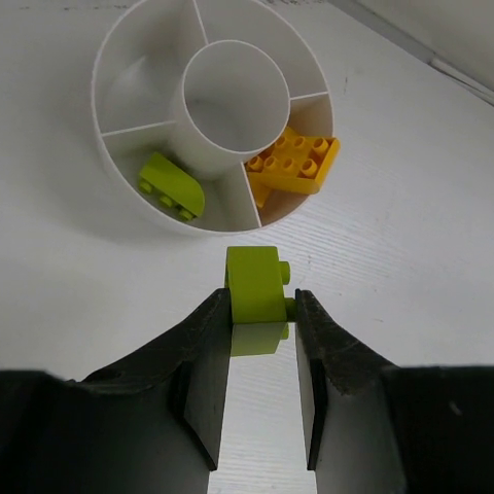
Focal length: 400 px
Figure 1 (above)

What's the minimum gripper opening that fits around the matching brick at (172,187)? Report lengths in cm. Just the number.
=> 2.7
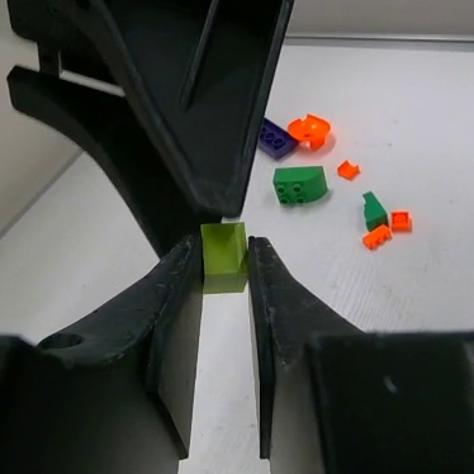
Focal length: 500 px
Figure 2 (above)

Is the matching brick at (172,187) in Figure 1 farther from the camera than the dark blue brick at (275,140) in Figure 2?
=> No
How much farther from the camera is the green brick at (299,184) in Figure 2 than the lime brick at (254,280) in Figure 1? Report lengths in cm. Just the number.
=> 33.0
